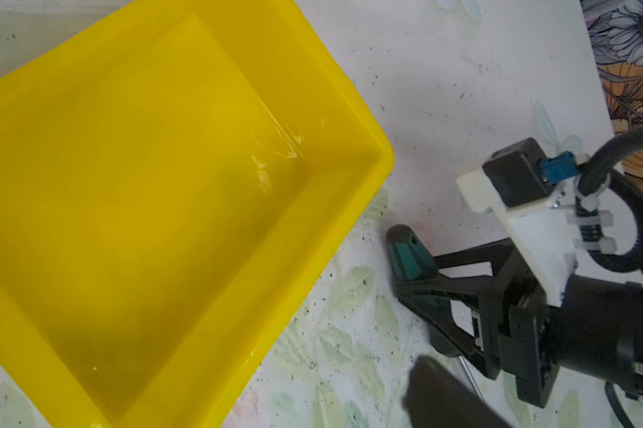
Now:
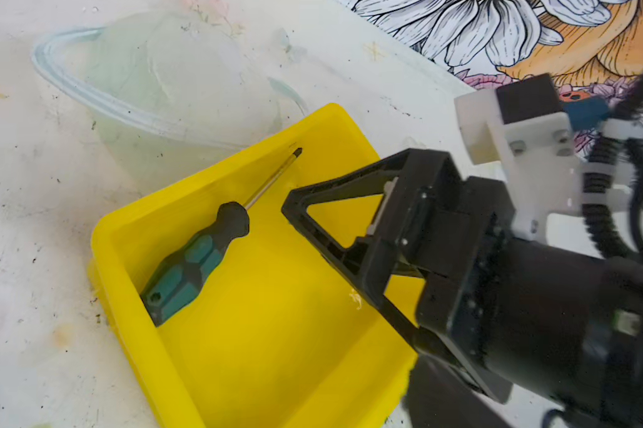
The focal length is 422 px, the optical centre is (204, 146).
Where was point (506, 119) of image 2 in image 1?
moved
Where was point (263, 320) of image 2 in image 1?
[170, 211]
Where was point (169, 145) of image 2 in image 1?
[21, 21]
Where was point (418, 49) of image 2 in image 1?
out of view
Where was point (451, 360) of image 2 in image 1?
moved
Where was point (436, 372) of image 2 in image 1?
on the gripper
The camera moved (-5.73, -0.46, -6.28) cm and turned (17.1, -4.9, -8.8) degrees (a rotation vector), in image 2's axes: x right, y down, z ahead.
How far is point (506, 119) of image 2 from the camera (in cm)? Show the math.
In image 1: it moved, so can't triangulate
Depth ≈ 20.8 cm
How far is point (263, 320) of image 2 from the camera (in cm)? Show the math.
In image 1: (170, 211)
Lens distortion: small, but non-square pixels can throw off triangulation
Depth ≈ 32.2 cm
